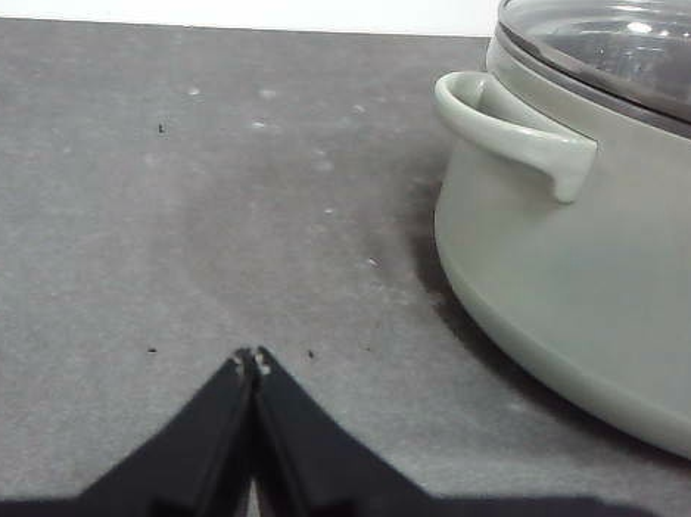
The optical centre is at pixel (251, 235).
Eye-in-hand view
From the gripper's fingertips, what is the position of the lid, in m? Axes: x right, y down, z forward.

(0.203, -0.135, 0.229)

